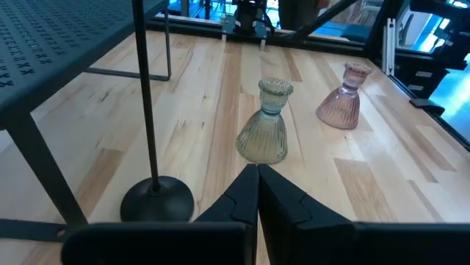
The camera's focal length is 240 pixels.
Query: What's the planar correction from the current tool axis to the slim black stemmed holder at [157, 201]? Round it. Don't use digits.
Result: Nine centimetres left and eight centimetres down.
Query: How far forward until the jaws are level with the slim black stemmed holder at [157, 201]? Round it. Don't use digits.
Result: Ten centimetres.
